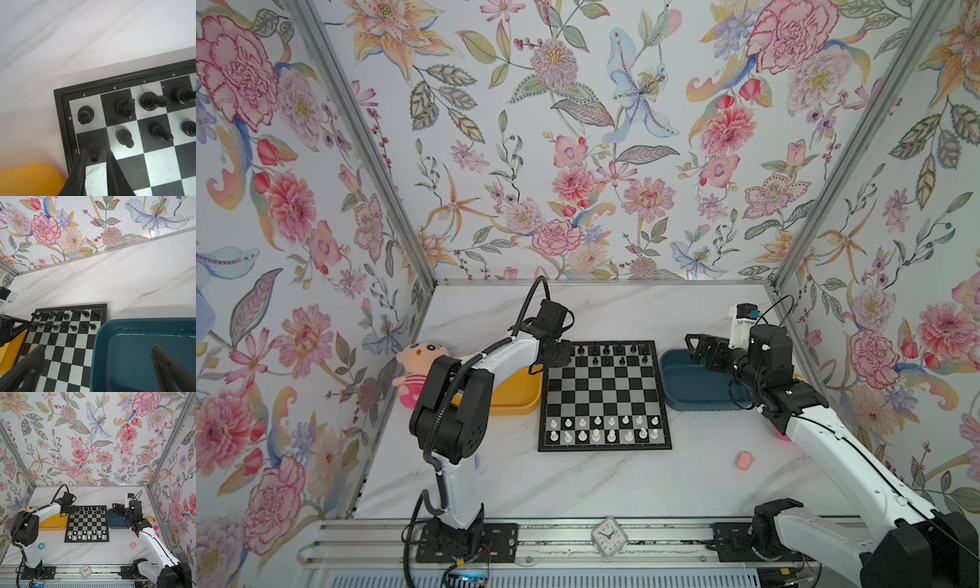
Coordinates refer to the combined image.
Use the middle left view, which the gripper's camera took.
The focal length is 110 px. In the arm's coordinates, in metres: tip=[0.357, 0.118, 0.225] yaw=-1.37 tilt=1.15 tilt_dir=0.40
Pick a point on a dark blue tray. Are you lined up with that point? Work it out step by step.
Dark blue tray: pixel (164, 322)
Spot straight below the gripper: (132, 366)
Offset right in the image ~ 0.085 m
Offset up in the image ~ 0.063 m
Image right, in the arm's axes = (cos(yaw), sin(yaw)) = (cos(-1.37), sin(-1.37)) = (0.199, -0.980)
Image up, in the arm's axes = (-sin(yaw), cos(yaw)) = (0.980, 0.199)
Move = offset right * image right + offset up * image up = 0.085 * (0.199, -0.980) + 0.063 * (0.980, 0.199) = (0.079, -0.071) m
Target = tip + move = (0.357, 0.118) + (0.079, -0.071) = (0.436, 0.047) m
Distance to move = sqrt(0.079**2 + (-0.071)**2) = 0.106 m
Lined up (within 0.02 m)? 0.106 >= 0.02, so no
